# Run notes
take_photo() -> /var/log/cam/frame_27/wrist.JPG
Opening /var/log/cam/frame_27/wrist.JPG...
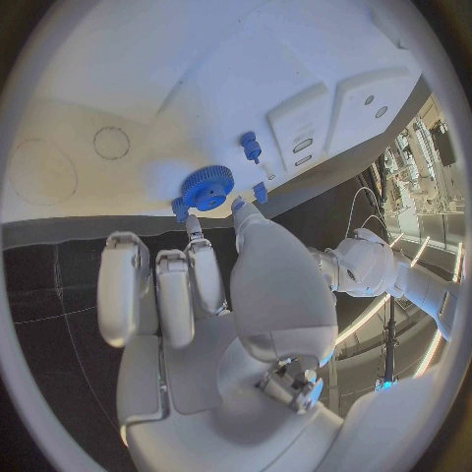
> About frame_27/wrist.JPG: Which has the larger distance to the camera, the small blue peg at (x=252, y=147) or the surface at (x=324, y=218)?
The surface at (x=324, y=218).
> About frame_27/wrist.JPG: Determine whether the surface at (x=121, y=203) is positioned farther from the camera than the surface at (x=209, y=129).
Yes.
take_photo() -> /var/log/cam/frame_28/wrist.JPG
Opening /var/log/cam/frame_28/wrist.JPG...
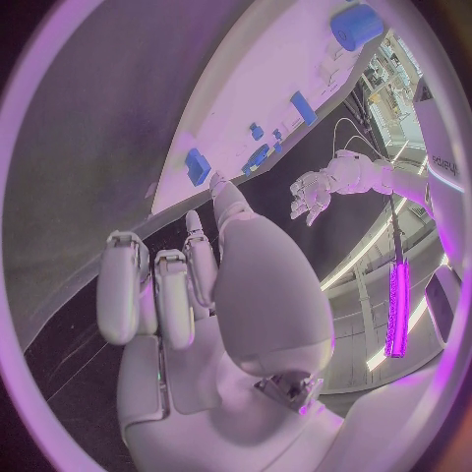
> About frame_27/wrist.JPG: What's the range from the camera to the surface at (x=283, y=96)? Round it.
Approx. 0.07 metres.
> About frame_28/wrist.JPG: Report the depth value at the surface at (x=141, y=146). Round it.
Approx. 0.08 metres.
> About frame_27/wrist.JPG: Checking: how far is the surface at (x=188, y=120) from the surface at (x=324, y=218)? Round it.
Approx. 0.70 metres.
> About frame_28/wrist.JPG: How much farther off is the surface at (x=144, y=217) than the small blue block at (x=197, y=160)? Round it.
Approx. 0.05 metres.
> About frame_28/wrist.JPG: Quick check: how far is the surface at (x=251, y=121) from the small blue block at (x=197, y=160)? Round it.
Approx. 0.07 metres.
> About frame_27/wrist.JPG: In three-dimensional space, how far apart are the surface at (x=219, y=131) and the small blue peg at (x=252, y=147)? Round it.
Approx. 0.03 metres.
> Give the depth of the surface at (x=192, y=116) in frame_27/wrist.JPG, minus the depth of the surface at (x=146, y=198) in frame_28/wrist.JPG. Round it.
-0.07 metres.
